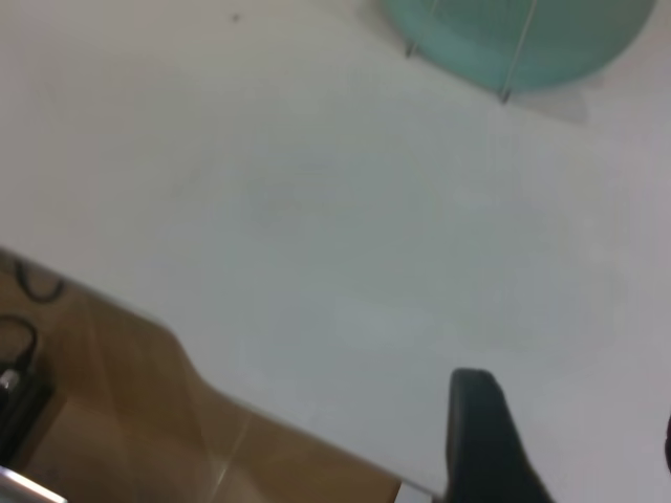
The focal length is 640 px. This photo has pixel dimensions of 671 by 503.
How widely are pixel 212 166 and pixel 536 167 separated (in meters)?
0.242

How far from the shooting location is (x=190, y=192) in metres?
0.456

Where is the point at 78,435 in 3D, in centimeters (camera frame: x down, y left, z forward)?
(37.2, 52.3, 133.8)

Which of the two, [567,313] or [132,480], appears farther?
[132,480]

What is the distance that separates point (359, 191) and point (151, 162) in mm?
152

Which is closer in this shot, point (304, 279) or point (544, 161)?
point (304, 279)

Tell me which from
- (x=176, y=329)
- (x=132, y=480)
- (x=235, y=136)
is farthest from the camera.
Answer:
(x=132, y=480)

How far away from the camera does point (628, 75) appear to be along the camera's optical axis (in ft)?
1.712

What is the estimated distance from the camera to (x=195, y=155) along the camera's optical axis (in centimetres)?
46.7

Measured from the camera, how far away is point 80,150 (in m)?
0.463

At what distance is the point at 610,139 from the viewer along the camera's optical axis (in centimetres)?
49.8

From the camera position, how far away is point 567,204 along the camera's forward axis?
1.555 feet

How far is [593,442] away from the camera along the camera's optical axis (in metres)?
0.410

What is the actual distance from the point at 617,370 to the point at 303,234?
230 mm

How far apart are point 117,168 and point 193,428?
39.35 inches

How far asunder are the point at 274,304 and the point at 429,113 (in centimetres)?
19.5

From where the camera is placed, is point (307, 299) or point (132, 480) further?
point (132, 480)

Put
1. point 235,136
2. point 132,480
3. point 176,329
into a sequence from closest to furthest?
point 176,329, point 235,136, point 132,480

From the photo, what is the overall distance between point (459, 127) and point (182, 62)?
0.220 m

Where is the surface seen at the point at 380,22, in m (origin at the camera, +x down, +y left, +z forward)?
(-0.192, -0.041, 0.524)

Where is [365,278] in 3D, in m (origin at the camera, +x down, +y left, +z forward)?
(0.015, -0.025, 0.441)

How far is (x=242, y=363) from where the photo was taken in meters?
0.414

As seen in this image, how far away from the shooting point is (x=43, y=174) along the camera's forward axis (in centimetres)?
45.4
